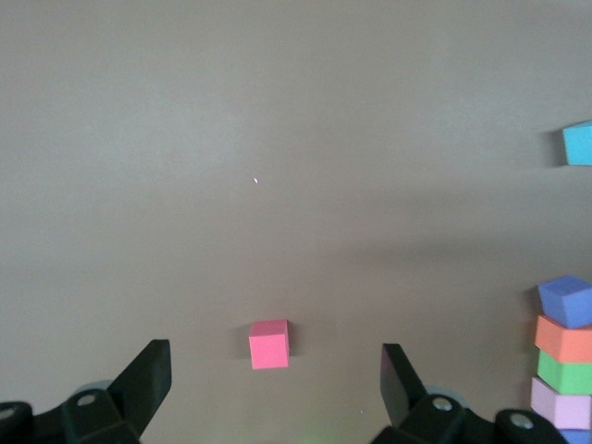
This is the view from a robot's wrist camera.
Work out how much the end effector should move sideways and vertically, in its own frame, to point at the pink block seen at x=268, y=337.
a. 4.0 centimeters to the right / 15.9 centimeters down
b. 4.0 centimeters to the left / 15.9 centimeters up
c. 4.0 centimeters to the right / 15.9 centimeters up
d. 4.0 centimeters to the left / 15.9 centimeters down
d. 4.0 centimeters to the left / 15.9 centimeters down
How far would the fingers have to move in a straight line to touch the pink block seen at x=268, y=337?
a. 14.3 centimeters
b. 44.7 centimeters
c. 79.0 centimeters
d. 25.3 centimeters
b. 44.7 centimeters
